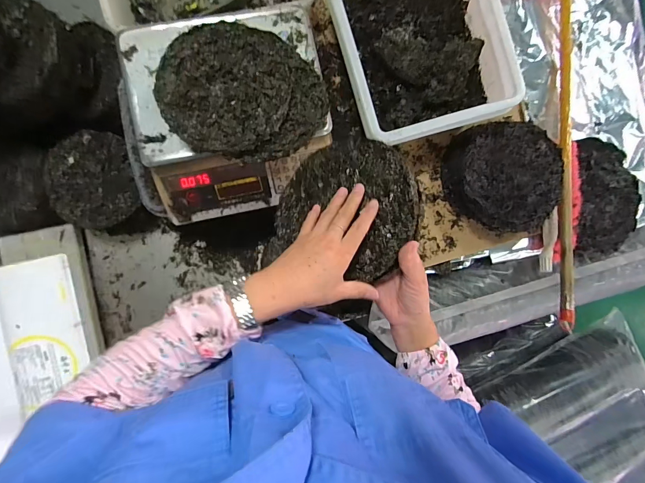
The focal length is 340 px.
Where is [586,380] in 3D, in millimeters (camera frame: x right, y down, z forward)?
(792, 417, 1018)

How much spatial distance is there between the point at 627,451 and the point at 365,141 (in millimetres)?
1251

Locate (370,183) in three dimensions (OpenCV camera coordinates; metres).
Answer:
(0.063, -0.076, 0.443)

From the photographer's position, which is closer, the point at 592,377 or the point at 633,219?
the point at 633,219

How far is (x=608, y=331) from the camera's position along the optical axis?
43.54 inches

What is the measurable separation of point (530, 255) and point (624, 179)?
261 millimetres

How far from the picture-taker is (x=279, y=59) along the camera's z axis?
0.515 meters

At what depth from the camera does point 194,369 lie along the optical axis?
0.348 m

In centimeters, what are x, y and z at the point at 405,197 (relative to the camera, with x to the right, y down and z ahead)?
(10.1, -5.4, 41.5)

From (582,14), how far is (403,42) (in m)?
0.539

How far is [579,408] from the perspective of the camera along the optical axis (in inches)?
39.71

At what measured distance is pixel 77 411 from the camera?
0.290 meters

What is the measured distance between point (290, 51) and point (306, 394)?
504mm

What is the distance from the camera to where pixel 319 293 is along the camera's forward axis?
376 millimetres

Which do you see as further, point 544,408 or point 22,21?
point 544,408

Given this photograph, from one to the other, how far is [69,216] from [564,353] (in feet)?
4.591

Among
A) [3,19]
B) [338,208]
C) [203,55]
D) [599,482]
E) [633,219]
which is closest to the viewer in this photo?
[338,208]

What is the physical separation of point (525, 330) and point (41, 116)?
1.496m

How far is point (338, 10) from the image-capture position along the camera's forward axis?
23.53 inches

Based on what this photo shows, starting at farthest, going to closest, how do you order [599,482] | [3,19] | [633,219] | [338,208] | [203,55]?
[599,482] > [633,219] > [3,19] > [203,55] > [338,208]

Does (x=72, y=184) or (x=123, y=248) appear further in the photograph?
(x=123, y=248)

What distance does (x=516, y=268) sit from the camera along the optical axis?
2.500 ft

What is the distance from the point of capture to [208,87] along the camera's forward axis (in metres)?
0.502
